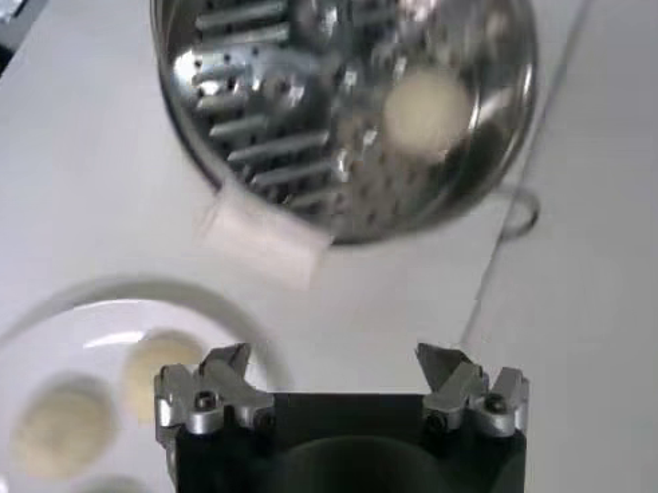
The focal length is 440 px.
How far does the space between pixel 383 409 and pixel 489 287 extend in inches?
18.03

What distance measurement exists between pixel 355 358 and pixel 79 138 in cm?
38.8

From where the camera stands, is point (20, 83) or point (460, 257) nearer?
point (20, 83)

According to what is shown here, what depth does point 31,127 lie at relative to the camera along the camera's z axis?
0.435 metres

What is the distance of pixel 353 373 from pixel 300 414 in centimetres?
37.9

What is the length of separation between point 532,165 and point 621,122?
159 millimetres

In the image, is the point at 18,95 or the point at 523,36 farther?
the point at 18,95

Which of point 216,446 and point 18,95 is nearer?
point 216,446

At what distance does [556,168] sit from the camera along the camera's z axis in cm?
60.3

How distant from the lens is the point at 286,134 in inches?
14.29

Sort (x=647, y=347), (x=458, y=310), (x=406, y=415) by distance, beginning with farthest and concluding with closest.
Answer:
1. (x=647, y=347)
2. (x=458, y=310)
3. (x=406, y=415)

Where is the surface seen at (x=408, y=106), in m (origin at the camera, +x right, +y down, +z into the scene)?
(0.064, -0.114, 0.360)

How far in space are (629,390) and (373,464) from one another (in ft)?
2.147

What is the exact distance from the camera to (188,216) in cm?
47.5

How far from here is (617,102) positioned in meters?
0.638

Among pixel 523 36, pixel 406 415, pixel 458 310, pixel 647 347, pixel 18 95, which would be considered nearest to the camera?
pixel 406 415

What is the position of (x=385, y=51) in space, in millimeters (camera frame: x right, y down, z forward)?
(49, -172, 389)

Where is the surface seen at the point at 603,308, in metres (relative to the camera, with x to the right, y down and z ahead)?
(0.371, 0.084, 0.601)

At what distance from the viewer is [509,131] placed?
33.7cm

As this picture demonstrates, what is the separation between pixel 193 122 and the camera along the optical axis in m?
0.315

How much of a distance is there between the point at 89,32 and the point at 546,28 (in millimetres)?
601

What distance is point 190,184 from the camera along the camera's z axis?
47.8cm

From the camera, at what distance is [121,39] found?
0.466 meters
